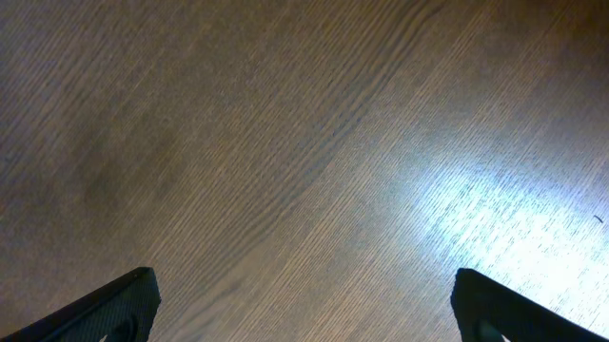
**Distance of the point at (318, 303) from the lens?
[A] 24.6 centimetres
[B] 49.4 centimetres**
[A]

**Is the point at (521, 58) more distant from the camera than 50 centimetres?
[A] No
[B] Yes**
[A]

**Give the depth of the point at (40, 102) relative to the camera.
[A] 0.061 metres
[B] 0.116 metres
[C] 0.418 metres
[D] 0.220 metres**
[D]

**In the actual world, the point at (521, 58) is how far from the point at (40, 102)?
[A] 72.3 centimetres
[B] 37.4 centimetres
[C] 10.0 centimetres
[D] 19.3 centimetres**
[B]

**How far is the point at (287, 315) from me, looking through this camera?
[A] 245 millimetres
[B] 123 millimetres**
[A]

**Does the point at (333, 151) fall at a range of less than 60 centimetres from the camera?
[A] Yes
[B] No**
[A]

